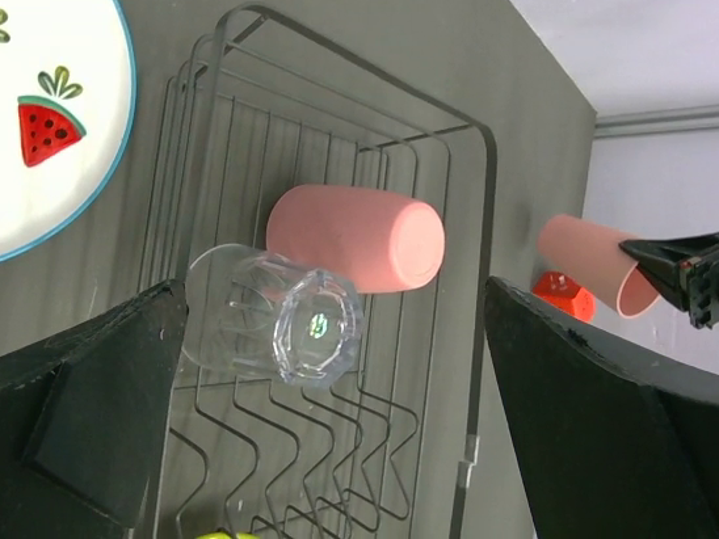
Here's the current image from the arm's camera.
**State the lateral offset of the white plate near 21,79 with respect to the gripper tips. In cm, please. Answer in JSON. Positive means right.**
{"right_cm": -16.5}

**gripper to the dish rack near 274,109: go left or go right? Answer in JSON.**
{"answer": "left"}

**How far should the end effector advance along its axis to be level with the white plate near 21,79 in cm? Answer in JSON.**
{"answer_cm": 14.8}

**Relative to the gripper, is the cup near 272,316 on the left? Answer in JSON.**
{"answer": true}

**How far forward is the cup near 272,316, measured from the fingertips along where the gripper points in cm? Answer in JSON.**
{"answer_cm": 5.2}

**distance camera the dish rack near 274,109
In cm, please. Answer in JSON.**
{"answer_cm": 39.1}

